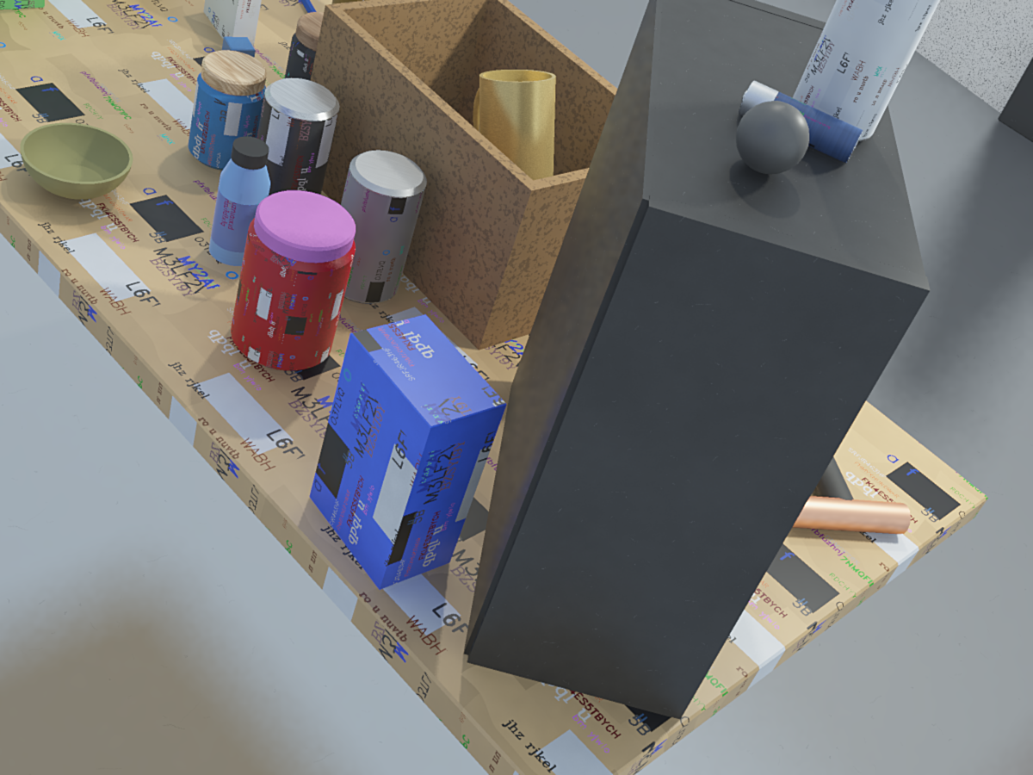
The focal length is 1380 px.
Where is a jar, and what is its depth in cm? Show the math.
Pixel: (225, 105)
Endpoints: (216, 168), (237, 52)
Size in pixels = √((237 − 216)² + (168 − 52)²) = 118 px
Physical size ≈ 10.9 cm
Depth = focal length × physical size / size in pixels = 1380 × 10.9 / 118 = 127.5 cm
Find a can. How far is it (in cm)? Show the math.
Pixel: (298, 133)
Endpoints: (258, 132), (330, 145)
Size in pixels = √((330 − 258)² + (145 − 132)²) = 73 px
Physical size ≈ 6.4 cm
Depth = focal length × physical size / size in pixels = 1380 × 6.4 / 73 = 121.0 cm
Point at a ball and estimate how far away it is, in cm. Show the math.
Pixel: (772, 137)
Endpoints: (736, 137), (808, 137)
Size in pixels = 808 − 736 = 72 px
Physical size ≈ 3.9 cm
Depth = focal length × physical size / size in pixels = 1380 × 3.9 / 72 = 74.8 cm
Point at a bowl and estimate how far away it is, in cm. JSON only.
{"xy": [76, 159], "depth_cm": 124.5}
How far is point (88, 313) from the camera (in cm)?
112.4
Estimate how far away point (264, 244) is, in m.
1.051
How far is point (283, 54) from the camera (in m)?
1.502
